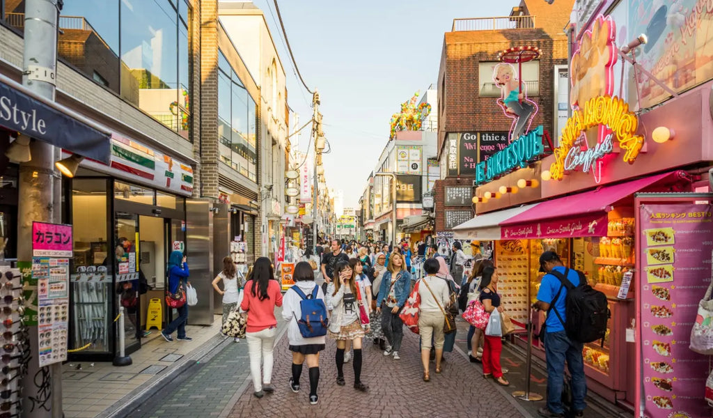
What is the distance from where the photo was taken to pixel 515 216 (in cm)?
889

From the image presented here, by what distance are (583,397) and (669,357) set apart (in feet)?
3.62

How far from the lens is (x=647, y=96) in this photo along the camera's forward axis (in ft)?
28.6

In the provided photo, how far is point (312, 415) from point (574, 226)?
13.3ft

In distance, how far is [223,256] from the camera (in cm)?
1311

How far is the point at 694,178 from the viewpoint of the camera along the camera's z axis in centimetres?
523

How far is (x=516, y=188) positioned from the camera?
10672 mm

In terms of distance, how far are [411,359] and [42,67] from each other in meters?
6.75

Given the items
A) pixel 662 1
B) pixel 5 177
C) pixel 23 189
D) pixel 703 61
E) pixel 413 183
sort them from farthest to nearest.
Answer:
pixel 413 183
pixel 662 1
pixel 703 61
pixel 5 177
pixel 23 189

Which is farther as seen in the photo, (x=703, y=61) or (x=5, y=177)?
(x=703, y=61)

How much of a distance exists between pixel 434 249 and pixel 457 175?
7213mm

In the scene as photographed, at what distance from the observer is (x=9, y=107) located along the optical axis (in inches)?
141

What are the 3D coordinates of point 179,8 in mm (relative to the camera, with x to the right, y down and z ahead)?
(-4280, -4852, 11570)

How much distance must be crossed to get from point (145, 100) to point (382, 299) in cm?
610

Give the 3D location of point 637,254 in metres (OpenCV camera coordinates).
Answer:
(2.86, 0.46, 4.88)

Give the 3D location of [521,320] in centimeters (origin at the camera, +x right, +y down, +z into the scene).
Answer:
(341, 230, 987)

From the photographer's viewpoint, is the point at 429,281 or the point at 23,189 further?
the point at 429,281

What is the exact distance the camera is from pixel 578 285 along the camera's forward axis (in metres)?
5.54

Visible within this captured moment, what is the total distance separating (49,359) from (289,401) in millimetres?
2711

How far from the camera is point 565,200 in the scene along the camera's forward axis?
7844 mm

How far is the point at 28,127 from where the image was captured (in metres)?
3.79

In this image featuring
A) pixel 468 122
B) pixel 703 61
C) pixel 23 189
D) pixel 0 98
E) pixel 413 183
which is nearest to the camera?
pixel 0 98

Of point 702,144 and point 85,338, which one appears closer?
point 702,144
